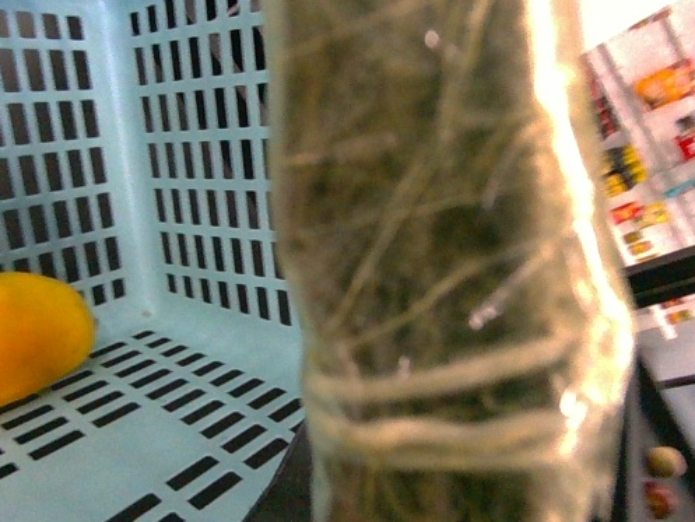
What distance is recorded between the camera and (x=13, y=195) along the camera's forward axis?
295 mm

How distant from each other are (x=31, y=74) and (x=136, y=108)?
2.33 inches

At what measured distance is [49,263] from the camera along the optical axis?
314mm

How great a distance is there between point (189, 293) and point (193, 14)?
0.175 metres

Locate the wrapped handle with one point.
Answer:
(439, 263)

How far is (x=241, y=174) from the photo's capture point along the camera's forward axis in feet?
0.971

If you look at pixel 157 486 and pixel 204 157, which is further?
pixel 204 157

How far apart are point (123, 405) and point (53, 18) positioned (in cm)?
21.7

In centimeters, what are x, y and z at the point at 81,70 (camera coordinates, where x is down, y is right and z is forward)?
(-11.2, -15.6, 31.5)

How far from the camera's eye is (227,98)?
294mm

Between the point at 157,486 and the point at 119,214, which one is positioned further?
the point at 119,214

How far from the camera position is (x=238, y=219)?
31.2 cm

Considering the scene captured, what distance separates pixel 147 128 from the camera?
13.90 inches

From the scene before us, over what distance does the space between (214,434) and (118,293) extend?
14.0 centimetres

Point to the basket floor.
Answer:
[147, 444]

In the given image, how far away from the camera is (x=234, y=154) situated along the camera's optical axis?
0.966 feet

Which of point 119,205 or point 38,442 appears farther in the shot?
point 119,205

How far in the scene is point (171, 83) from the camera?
0.308 m

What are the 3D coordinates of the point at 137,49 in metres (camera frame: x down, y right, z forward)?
(-0.135, -0.134, 0.346)
